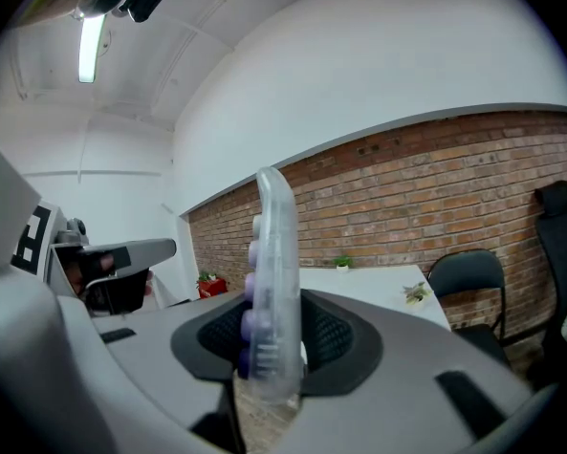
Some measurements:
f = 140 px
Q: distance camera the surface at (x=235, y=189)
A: Roughly 122.8 centimeters.
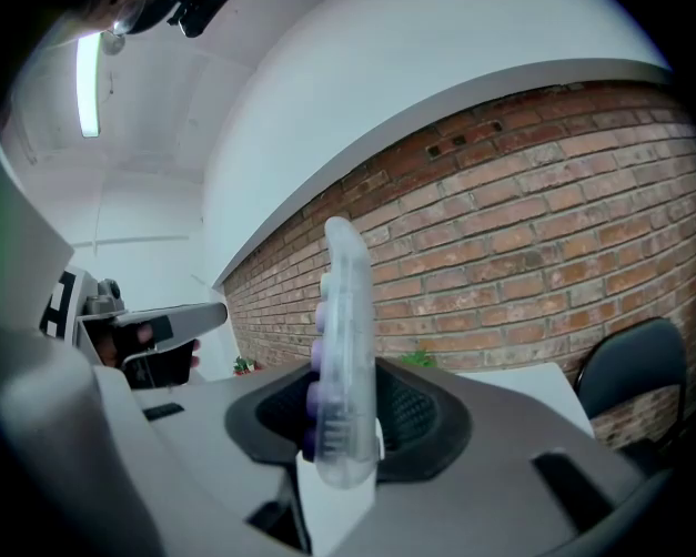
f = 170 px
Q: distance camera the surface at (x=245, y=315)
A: Roughly 133.5 centimeters.
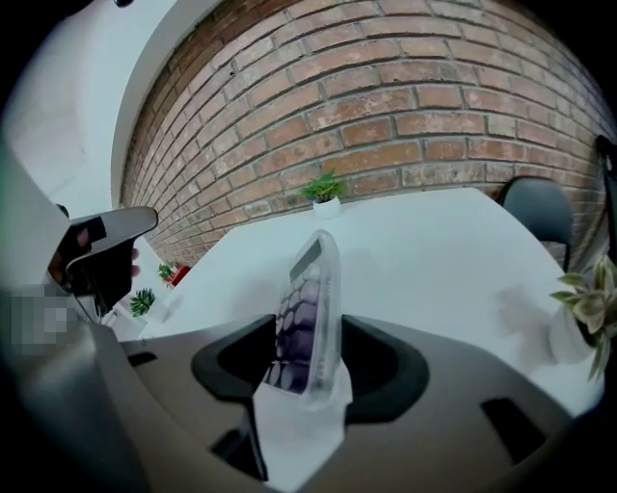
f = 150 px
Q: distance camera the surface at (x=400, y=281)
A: Roughly 15.4 centimeters.
